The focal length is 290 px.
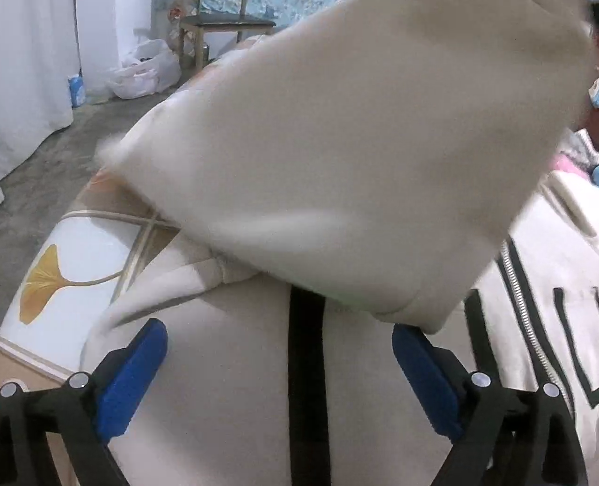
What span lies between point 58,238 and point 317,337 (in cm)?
15.5

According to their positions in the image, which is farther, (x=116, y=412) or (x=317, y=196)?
(x=317, y=196)

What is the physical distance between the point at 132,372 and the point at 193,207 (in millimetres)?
74

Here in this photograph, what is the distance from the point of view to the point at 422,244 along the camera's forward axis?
0.089 metres

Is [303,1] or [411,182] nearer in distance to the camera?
[411,182]

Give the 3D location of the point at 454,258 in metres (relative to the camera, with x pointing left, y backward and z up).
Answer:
(-0.052, -0.085, -0.005)

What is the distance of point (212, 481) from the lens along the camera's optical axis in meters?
0.074

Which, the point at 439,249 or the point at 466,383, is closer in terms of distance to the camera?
the point at 466,383

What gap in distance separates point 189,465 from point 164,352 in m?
0.047

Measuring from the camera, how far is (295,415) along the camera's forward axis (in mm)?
97

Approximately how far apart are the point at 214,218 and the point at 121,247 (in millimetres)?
60

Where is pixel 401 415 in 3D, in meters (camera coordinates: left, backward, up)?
(-0.045, -0.103, -0.074)

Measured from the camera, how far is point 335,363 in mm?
114

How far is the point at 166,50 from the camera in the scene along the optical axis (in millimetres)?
1239

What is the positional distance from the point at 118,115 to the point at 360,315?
1.419 m

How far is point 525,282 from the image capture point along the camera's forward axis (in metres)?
0.176

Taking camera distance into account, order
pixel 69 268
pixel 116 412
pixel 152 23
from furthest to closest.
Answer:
1. pixel 152 23
2. pixel 69 268
3. pixel 116 412

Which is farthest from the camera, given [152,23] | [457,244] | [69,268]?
[152,23]

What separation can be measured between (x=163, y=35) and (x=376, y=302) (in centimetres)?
205.3

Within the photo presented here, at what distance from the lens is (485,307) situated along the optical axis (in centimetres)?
15.0

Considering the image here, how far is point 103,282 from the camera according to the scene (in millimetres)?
116

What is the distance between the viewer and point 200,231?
4.74 inches

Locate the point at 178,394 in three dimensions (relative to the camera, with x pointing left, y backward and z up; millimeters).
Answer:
(45, -92, -58)
